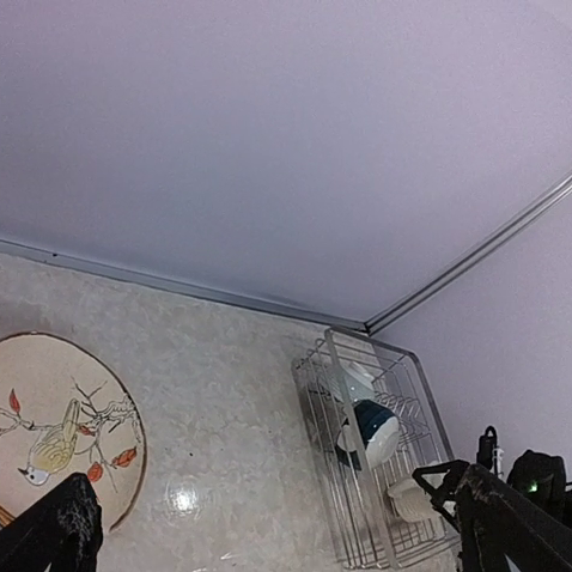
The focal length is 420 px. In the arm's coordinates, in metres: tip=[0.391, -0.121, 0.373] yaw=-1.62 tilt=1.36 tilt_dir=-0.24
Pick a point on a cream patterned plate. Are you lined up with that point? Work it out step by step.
Cream patterned plate: at (44, 413)
Where the gripper would land if lowered straight down: (16, 570)
Error right in the picture ≈ -0.020 m (measured parallel to the ground, though from here the point appears right of the landing spot)
Error up in the picture ≈ 0.145 m
Picture right, in the arm's axes = (cos(yaw), sin(yaw)) = (cos(-1.62), sin(-1.62)) = (-0.049, -0.999)
Picture up, in the arm's axes = (-sin(yaw), cos(yaw)) = (0.999, -0.049)
Move = error right × picture right + error up × picture up = -0.020 × (-0.049, -0.999) + 0.145 × (0.999, -0.049) = (0.146, 0.013) m
Target = tip + move = (0.391, -0.121) + (0.146, 0.013) = (0.537, -0.108) m
Distance to move = √(0.146² + 0.013²) = 0.147 m
Lined up (within 0.02 m)? 0.147 ≥ 0.02, so no
